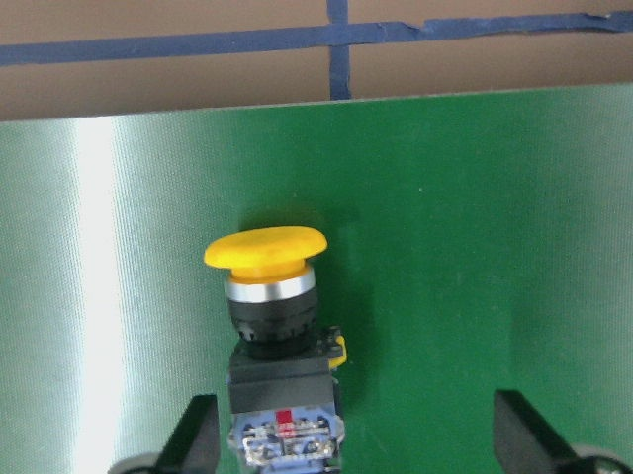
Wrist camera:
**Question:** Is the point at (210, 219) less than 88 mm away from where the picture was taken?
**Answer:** nope

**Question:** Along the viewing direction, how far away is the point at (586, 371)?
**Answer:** I'd say 171 mm.

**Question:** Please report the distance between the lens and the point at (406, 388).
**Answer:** Maybe 172 mm.

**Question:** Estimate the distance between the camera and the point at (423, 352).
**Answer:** The point at (423, 352) sits about 171 mm away.

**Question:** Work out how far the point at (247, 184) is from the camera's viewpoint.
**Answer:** I'd say 164 mm.

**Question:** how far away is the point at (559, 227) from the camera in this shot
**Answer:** 166 mm.

